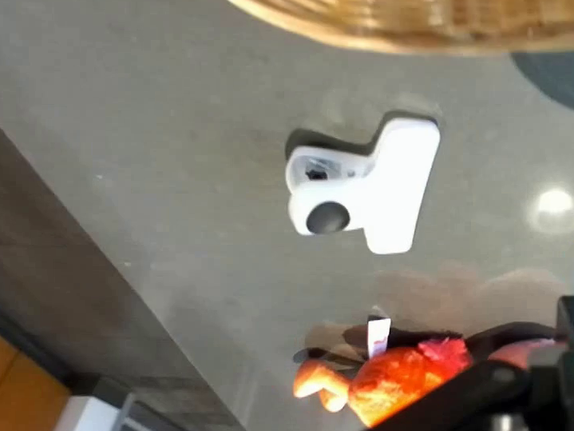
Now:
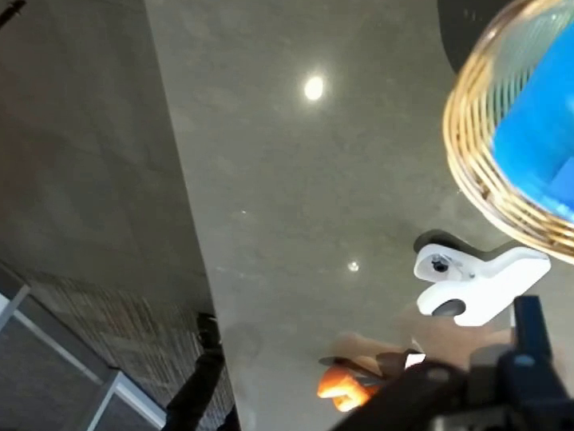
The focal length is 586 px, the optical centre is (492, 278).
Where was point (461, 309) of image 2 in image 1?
[345, 216]
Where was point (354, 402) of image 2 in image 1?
[340, 397]
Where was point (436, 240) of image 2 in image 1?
[300, 142]
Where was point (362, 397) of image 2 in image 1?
[343, 388]
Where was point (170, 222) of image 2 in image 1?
hidden
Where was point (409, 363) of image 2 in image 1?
[373, 335]
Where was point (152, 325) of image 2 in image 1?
hidden
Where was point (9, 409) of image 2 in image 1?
out of view
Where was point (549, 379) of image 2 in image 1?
on the gripper
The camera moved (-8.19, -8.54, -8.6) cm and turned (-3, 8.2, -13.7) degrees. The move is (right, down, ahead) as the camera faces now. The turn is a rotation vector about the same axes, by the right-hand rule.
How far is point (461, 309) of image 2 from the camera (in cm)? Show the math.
Match in image 1: (345, 216)
Lens distortion: small
Without the rotation = (345, 216) rotated by (3, -8.2, 13.7) degrees = (275, 136)
Shift in x = 275 − 461 = -186 px
Pixels from centre = 275 − 492 = -217 px
Depth = (focal length × move right − pixels from centre × move ahead) ÷ shift = (586 × (-8.19) − (-217) × (-8.6)) ÷ (-186) = (-4799.34 − 1866.2) ÷ (-186) = -6665.54 ÷ (-186) = 35.8 cm
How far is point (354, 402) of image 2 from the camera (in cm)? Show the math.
Match in image 1: (340, 397)
Lens distortion: small
Without the rotation = (340, 397) rotated by (3, -8.2, 13.7) degrees = (227, 320)
Shift in x = 227 − 354 = -127 px
Pixels from centre = 227 − 492 = -265 px
Depth = (focal length × move right − pixels from centre × move ahead) ÷ shift = (586 × (-8.19) − (-265) × (-8.6)) ÷ (-127) = (-4799.34 − 2279) ÷ (-127) = -7078.34 ÷ (-127) = 55.7 cm
